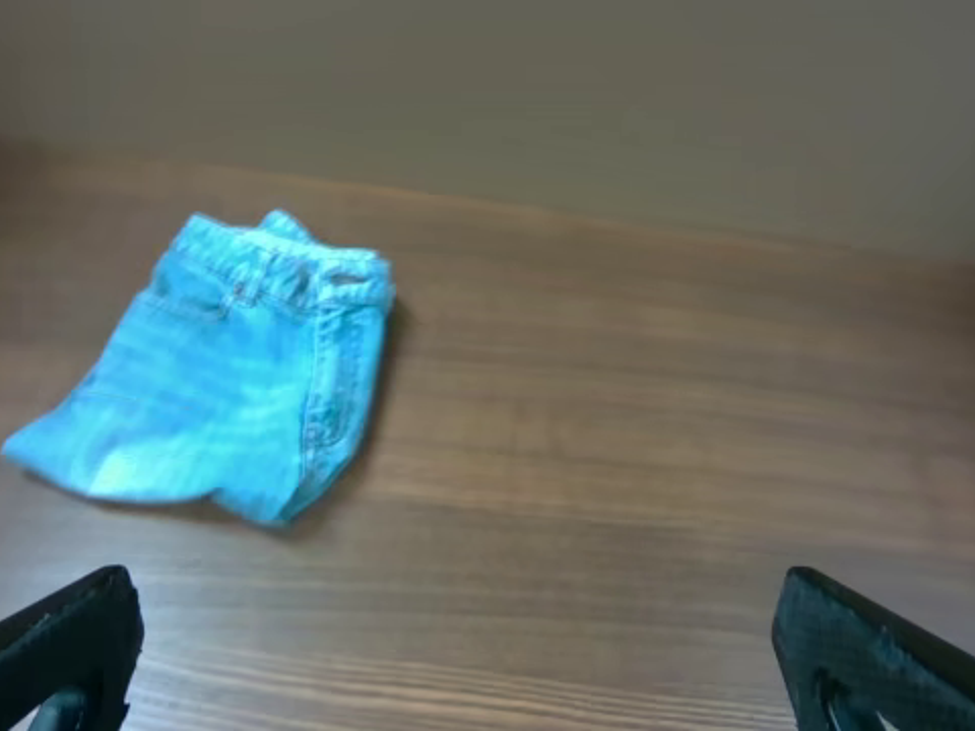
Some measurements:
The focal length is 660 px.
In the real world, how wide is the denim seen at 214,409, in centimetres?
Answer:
My estimate is 26.2 cm.
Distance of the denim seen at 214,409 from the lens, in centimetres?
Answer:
Maybe 50.8 cm.
